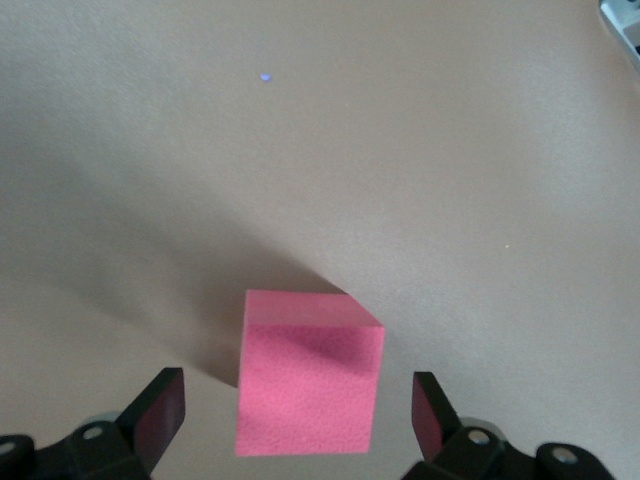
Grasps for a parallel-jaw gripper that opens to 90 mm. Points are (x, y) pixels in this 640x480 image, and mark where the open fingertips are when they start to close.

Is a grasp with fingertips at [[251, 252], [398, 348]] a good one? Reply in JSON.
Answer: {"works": false, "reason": "slips"}

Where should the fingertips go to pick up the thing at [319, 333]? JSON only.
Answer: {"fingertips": [[233, 426], [373, 302]]}

